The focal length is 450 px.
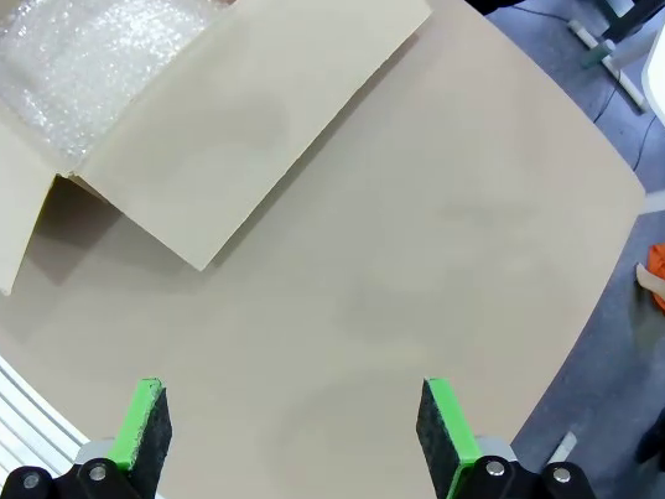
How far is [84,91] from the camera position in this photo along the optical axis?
36.0 centimetres

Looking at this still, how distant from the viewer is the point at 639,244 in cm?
151.4

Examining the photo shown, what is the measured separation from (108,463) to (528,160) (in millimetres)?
465

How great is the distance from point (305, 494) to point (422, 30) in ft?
1.579

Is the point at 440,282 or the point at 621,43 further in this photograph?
the point at 621,43

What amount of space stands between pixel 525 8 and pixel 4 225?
193.0 centimetres

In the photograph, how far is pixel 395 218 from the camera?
16.12 inches

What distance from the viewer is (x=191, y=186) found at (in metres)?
0.322

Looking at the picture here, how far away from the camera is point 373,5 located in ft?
1.195

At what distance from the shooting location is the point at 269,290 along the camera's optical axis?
0.384m

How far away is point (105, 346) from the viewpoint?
1.161 ft

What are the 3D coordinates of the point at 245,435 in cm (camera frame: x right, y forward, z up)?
(-7.7, 36.9, -16.4)

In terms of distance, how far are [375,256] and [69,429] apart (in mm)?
431

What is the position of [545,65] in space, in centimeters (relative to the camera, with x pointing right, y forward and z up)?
(84.2, 154.2, 74.2)

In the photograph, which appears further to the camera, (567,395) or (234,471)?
(567,395)

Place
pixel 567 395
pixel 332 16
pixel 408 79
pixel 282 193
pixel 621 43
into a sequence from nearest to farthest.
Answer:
pixel 332 16
pixel 282 193
pixel 408 79
pixel 567 395
pixel 621 43

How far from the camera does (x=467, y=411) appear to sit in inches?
16.05

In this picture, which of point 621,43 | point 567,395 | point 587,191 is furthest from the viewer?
point 621,43

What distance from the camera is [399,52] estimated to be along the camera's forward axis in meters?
0.426

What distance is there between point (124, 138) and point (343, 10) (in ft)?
0.689

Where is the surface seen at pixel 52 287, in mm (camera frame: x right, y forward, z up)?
(-252, 349, -31)

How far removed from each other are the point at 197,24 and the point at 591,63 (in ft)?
5.821

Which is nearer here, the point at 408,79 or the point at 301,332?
the point at 301,332
